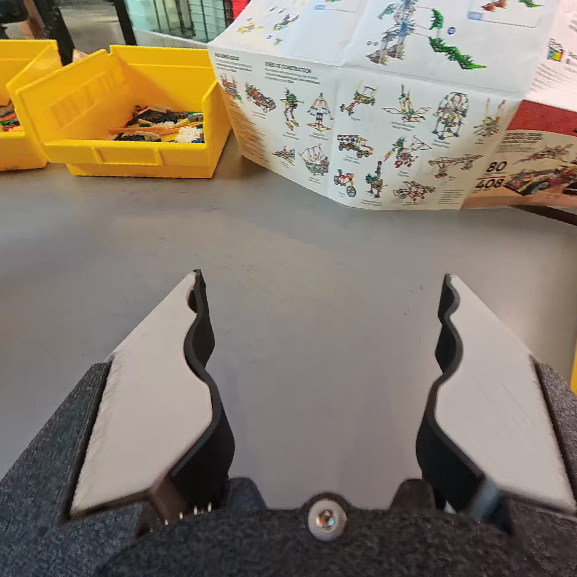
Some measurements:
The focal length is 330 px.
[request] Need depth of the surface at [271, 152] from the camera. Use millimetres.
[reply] Around 488 mm.
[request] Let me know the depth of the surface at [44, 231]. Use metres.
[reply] Around 0.411 m.
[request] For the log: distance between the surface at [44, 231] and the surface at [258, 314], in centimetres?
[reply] Around 27.7 cm.
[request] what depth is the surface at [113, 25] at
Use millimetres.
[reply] Around 5104 mm.
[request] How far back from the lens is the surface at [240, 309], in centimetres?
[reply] Around 31.2 cm.
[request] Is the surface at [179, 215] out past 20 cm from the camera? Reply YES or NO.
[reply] YES.
